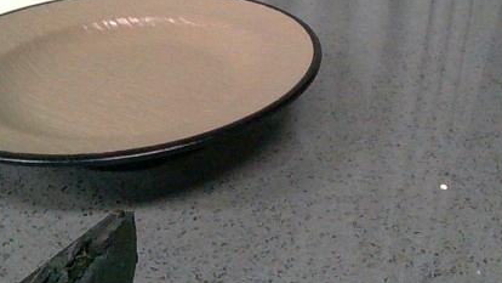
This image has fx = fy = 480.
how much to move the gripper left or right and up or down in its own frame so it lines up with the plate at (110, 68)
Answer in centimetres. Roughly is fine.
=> left by 12 cm, then down by 6 cm
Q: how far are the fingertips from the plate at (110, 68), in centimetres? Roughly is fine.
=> 26 cm
